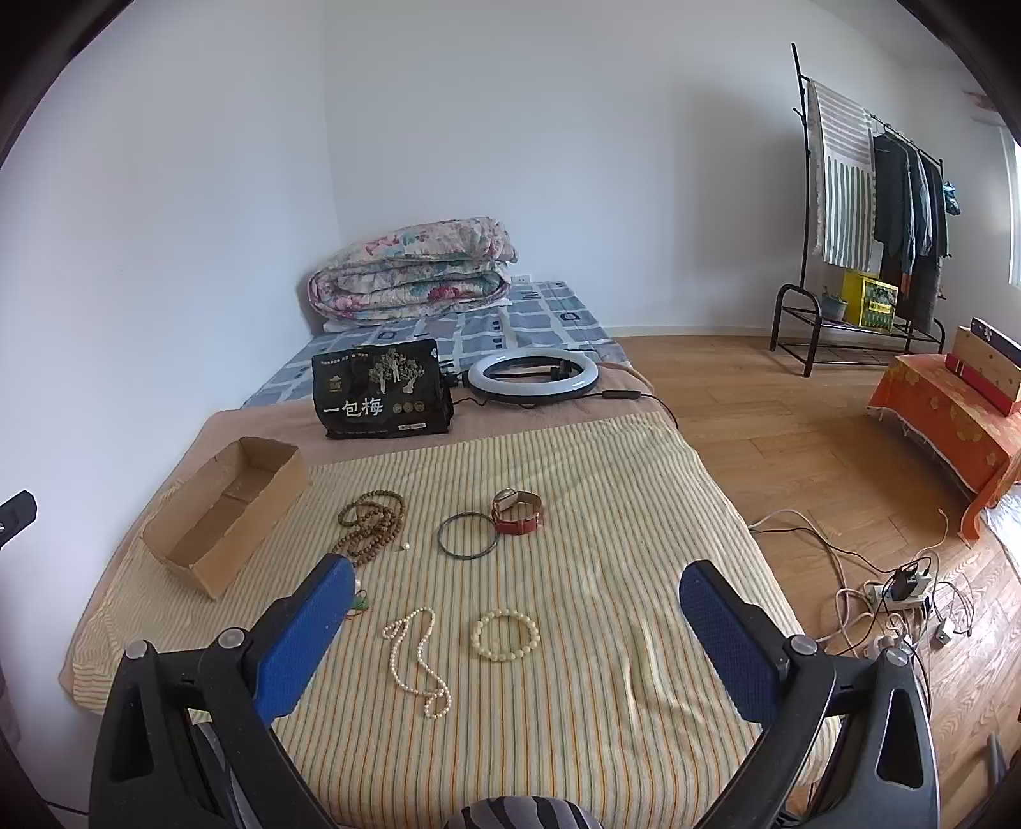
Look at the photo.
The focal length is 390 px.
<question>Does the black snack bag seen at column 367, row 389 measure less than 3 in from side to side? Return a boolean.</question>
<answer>False</answer>
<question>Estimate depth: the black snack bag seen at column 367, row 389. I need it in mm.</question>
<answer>621 mm.</answer>
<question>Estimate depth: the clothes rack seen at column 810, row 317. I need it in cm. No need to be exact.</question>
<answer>141 cm.</answer>
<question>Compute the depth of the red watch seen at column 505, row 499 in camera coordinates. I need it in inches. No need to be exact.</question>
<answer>18 in.</answer>
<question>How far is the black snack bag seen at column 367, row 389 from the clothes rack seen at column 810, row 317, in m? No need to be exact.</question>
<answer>1.91 m.</answer>
